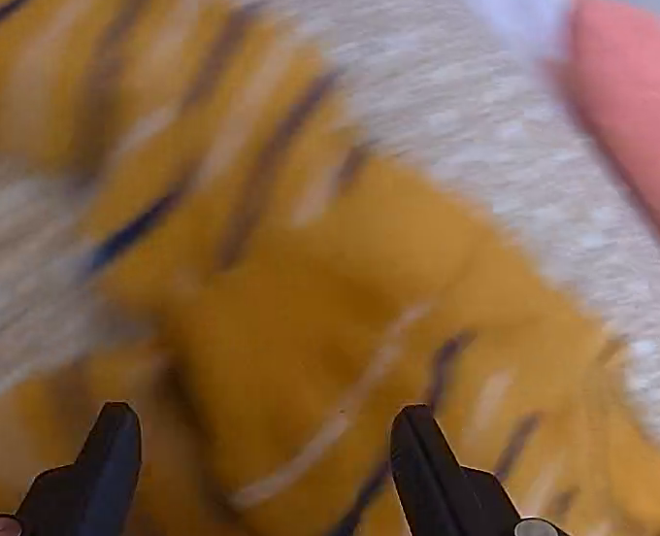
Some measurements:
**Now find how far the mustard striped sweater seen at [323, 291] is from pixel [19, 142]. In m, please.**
0.106 meters or so.

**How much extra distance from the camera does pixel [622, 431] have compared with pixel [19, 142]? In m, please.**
It's 0.105 meters farther away.

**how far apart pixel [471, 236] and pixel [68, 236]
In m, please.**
About 0.157 meters apart.

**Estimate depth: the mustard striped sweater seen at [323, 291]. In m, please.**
Roughly 0.181 meters.

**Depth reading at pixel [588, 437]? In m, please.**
Roughly 0.243 meters from the viewpoint.

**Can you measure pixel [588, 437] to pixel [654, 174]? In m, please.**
Approximately 0.282 meters.

